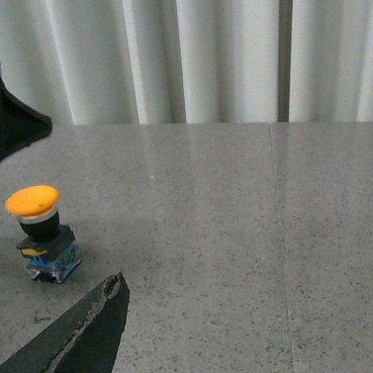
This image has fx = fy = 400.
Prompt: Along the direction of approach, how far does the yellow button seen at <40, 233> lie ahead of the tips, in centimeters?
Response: 17.6

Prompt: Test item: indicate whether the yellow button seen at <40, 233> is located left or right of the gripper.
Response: left

